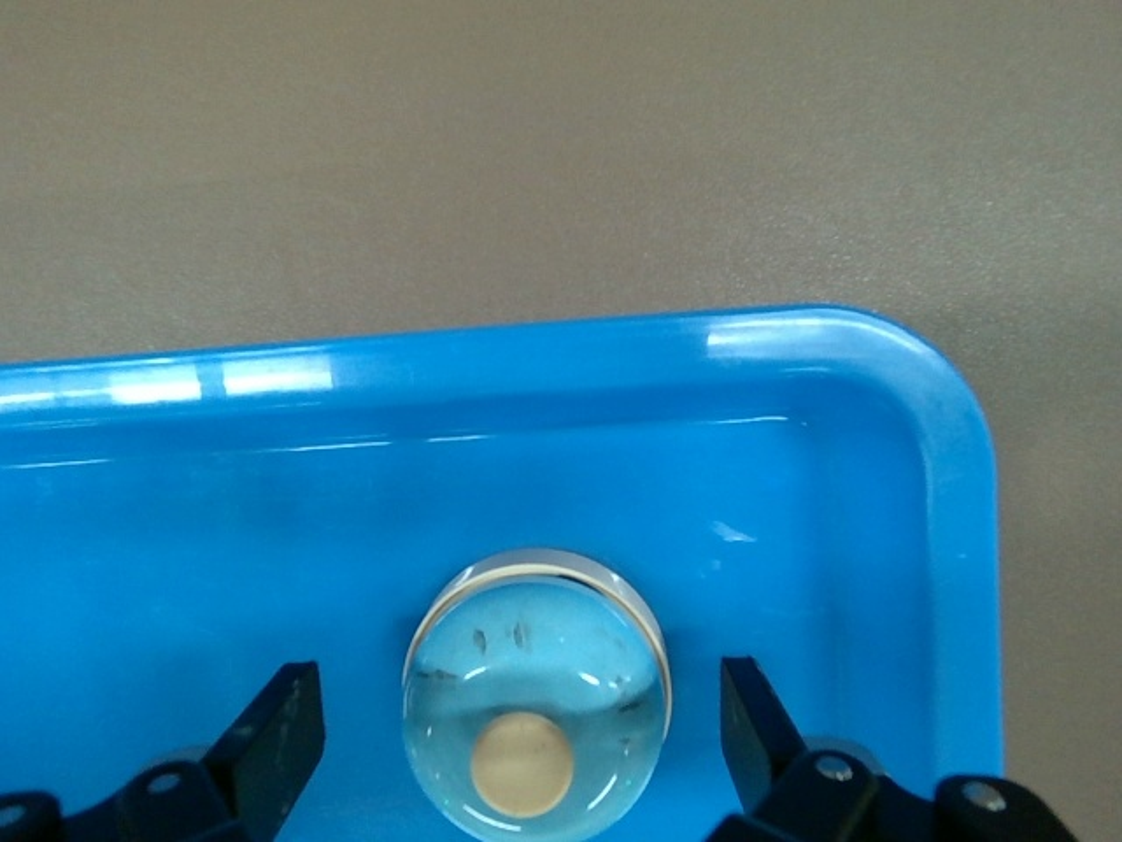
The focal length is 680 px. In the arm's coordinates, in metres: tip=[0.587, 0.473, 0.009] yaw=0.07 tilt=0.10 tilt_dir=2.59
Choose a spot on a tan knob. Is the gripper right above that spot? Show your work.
Tan knob: pixel (523, 767)
Spot straight below the gripper: (520, 670)
Gap right in the image ≈ 0.005 m
Gap up in the image ≈ -0.003 m
Image right, in the arm's axes = (cos(yaw), sin(yaw)) = (cos(0.07), sin(0.07)) = (0.998, 0.070)
Image up, in the arm's axes = (-sin(yaw), cos(yaw)) = (-0.070, 0.998)
Move = gap right × image right + gap up × image up = 0.005 × (0.998, 0.070) + (-0.003) × (-0.070, 0.998) = (0.005, -0.003) m
Target = tip + move = (0.587, 0.473) + (0.005, -0.003) = (0.592, 0.470) m
Length of the move = √(0.005² + (-0.003)²) = 0.006 m
Lined up (within 0.02 m)? 0.006 < 0.02, so yes
